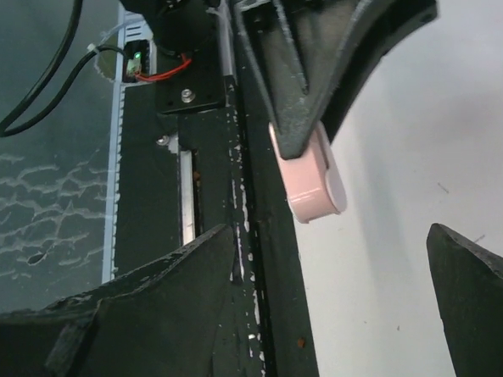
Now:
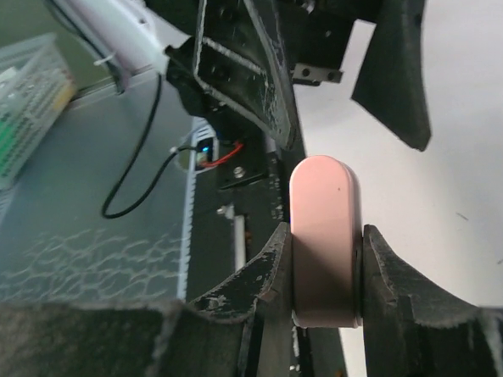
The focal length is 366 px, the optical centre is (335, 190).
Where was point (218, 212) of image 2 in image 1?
[158, 142]
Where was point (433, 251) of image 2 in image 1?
[412, 222]
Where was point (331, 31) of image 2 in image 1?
out of view
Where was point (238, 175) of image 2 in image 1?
[187, 100]
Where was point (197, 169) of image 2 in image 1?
[126, 81]
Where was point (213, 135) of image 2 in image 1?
[148, 38]
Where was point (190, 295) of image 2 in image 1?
[120, 243]
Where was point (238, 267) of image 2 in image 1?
[186, 215]
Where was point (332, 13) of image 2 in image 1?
out of view
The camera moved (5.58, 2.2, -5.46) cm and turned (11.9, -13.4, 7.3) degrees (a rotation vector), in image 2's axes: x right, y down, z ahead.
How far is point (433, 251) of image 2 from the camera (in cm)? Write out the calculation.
Match in image 1: (412, 222)
Lens distortion: small
With the camera's turn undone = (412, 222) rotated by (-11.9, 13.4, -7.3) degrees = (523, 290)
Disparity in x = 523 − 433 = 90 px
Pixels from centre = 523 − 335 = 188 px
Depth = (focal length × move right − pixels from centre × move ahead) ÷ disparity = (366 × 5.58 − 188 × (-5.46)) ÷ 90 = (2042.28 − (-1026.48)) ÷ 90 = 3068.76 ÷ 90 = 34.1 cm
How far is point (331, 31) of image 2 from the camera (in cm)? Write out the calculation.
Match in image 1: out of view, so can't triangulate
Depth by eye ≈ 23.6 cm
